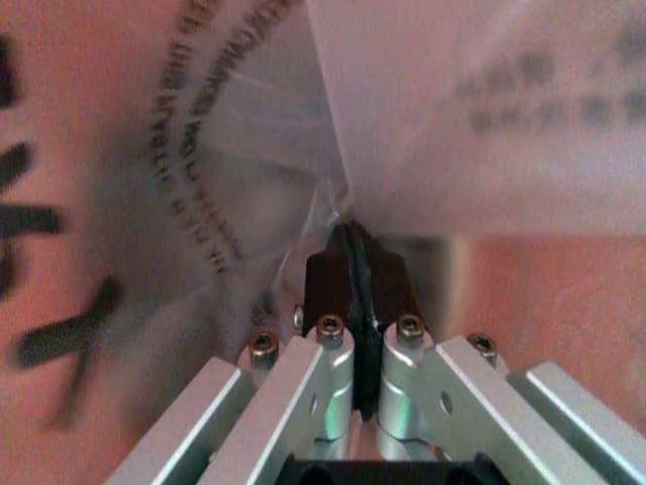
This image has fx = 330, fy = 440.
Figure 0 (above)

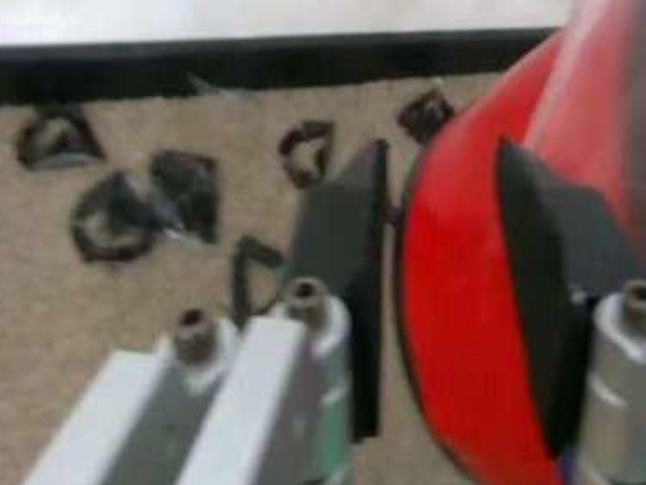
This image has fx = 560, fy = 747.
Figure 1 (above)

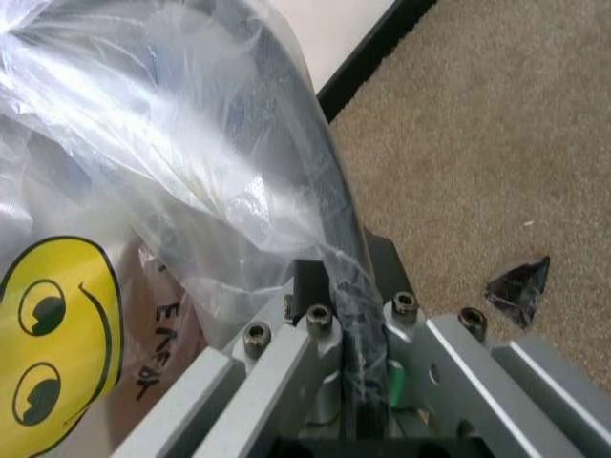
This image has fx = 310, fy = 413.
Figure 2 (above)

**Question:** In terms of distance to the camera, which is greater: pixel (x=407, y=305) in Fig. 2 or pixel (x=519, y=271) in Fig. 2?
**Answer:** Pixel (x=519, y=271) in Fig. 2, by depth.

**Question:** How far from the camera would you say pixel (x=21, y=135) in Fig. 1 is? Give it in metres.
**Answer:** Somewhere near 0.490 meters.

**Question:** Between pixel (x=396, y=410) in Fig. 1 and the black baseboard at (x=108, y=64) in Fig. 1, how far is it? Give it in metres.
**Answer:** Best guess: 0.326 meters.

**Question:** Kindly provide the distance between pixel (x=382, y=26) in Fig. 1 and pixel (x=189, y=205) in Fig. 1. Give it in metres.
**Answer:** Best guess: 0.224 meters.

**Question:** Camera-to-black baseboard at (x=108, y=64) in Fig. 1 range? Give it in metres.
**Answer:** Roughly 0.490 meters from the viewpoint.

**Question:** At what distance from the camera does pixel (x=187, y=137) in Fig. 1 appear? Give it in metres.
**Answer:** It's about 0.520 meters away.

